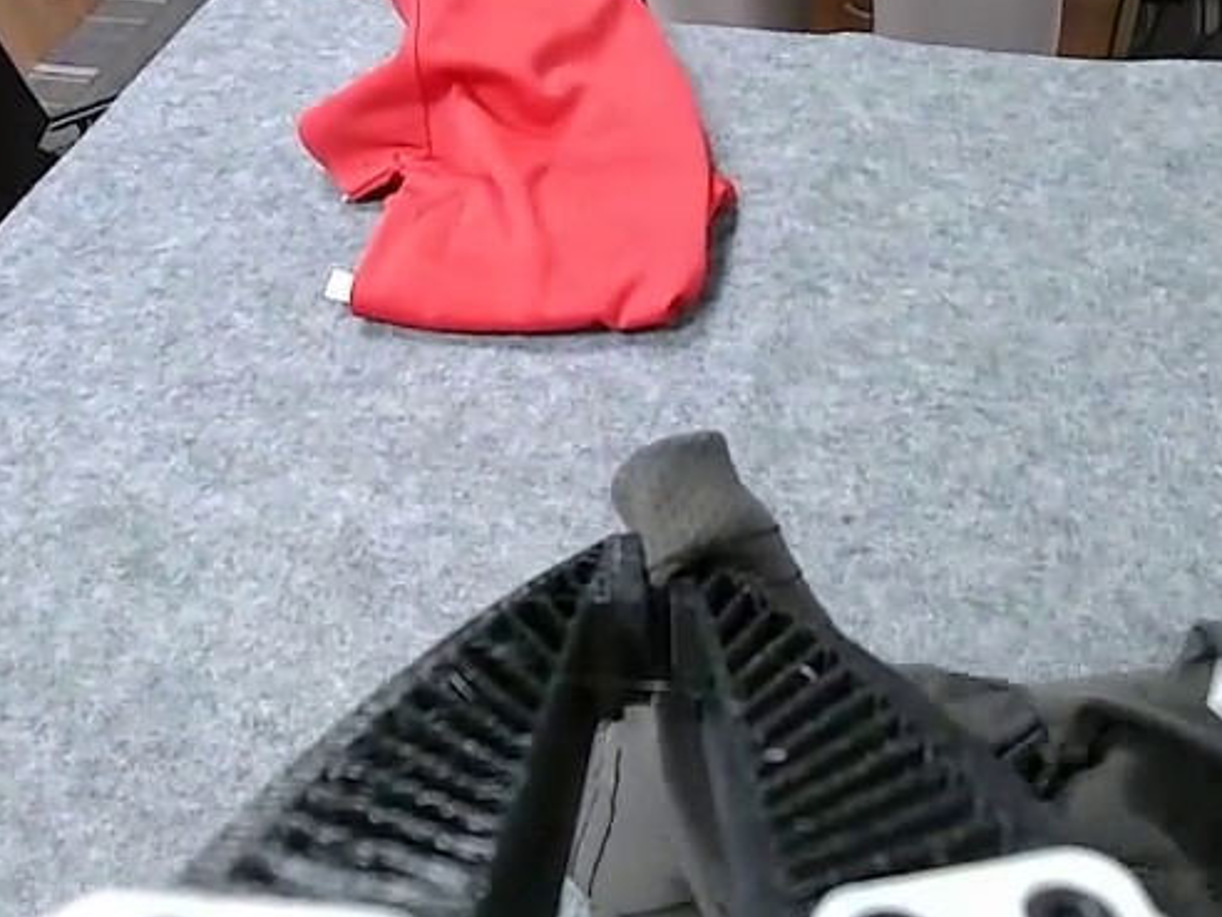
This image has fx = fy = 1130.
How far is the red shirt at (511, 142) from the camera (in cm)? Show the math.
Physical size: about 22.7 cm
Edges: (301, 142), (709, 142)
Apparent size = 709 - 301 = 408 px
Distance = focal length * physical size / apparent size = 1130 * 22.7 / 408 = 62.9 cm
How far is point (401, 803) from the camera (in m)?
0.09
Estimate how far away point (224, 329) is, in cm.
55.8
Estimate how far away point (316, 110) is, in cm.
61.5
